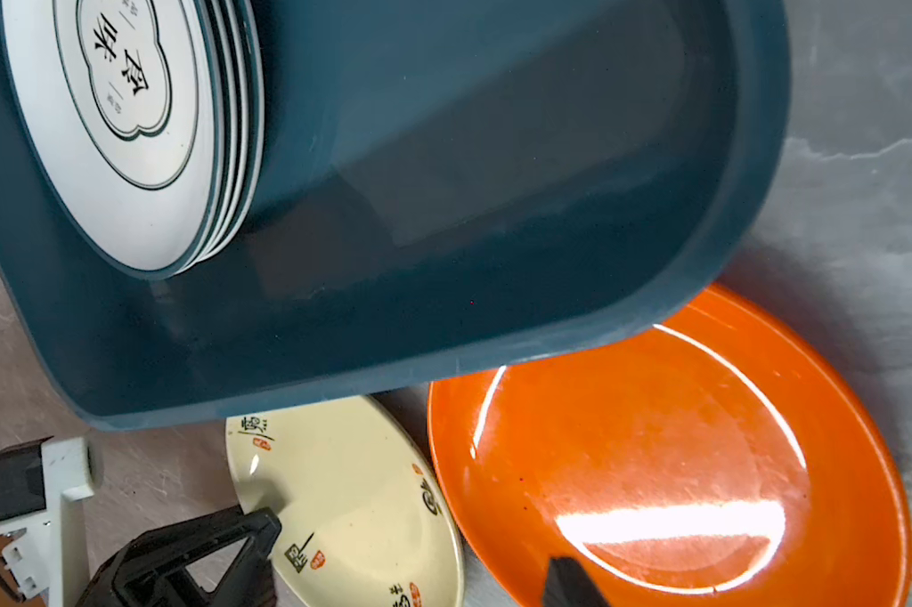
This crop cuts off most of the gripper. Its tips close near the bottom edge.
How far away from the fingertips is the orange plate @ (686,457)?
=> 14.3 cm
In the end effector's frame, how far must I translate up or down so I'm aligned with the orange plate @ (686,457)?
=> down 6.2 cm
